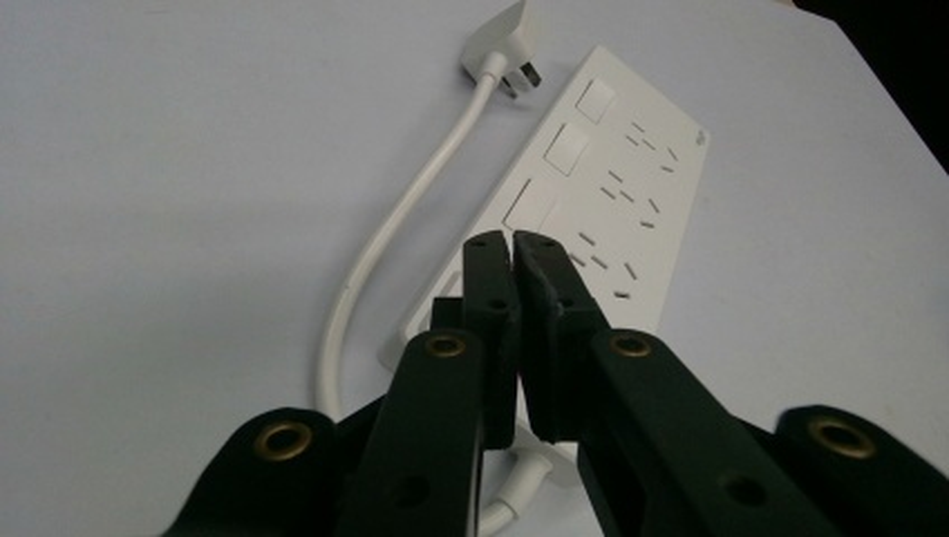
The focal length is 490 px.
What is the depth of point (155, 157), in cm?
16.7
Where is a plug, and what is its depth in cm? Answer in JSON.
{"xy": [500, 50], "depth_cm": 22.8}
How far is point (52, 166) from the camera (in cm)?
15.2
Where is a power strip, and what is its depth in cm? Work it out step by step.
Pixel: (598, 184)
Opposite edges: (531, 140), (680, 239)
Size in the image = √((680 - 531)² + (239 - 140)²) = 179 px
Physical size ≈ 8.4 cm
Depth = focal length × physical size / size in the image = 490 × 8.4 / 179 = 23.0 cm
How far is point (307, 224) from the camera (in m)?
0.180
